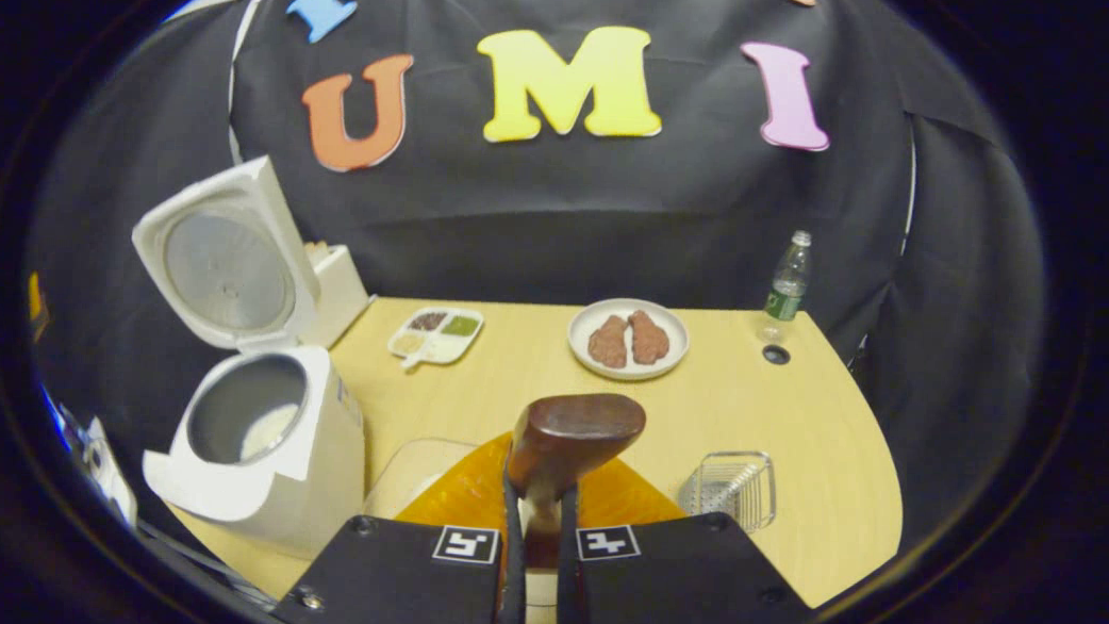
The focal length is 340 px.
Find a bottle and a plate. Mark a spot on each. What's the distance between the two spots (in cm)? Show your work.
Bottle: pixel (794, 266), depth ≈ 43.4 cm
Plate: pixel (619, 307), depth ≈ 63.1 cm
Offset in the image plane ≈ 27.0 cm
Depth offset = 63.1 - 43.4 = 19.7 cm
Distance = √(offset in the image plane² + depth offset²) = √(27.0² + 19.7²) = 33.4 cm
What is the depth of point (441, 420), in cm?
43.9
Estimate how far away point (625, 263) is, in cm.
71.7
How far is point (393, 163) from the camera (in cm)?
66.5
